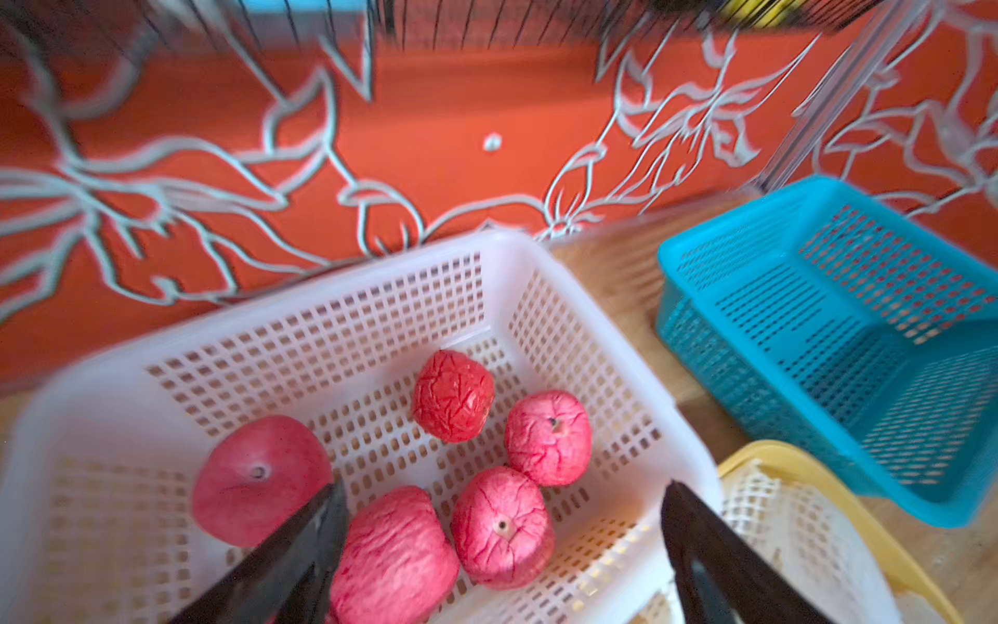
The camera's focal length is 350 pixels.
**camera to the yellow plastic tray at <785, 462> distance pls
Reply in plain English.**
The camera is 10.8in from the yellow plastic tray at <785, 462>.

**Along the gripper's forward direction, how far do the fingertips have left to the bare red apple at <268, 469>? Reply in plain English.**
About 3.6in, forward only.

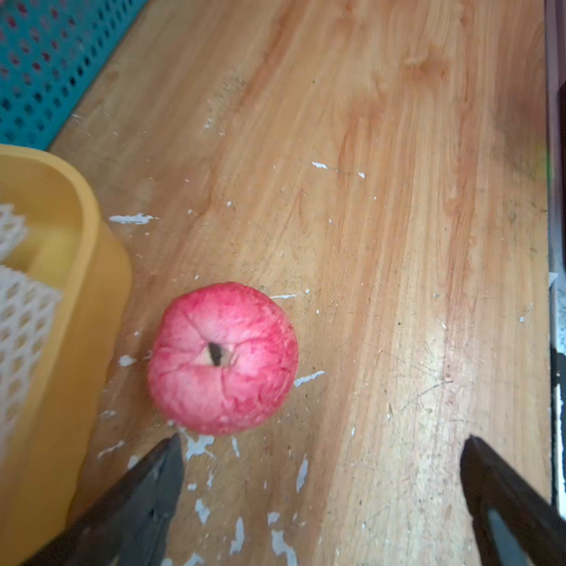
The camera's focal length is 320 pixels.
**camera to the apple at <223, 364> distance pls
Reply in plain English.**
The camera is 5.1in from the apple at <223, 364>.

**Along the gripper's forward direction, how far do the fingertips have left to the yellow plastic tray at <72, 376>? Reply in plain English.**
About 1.6in, forward only.

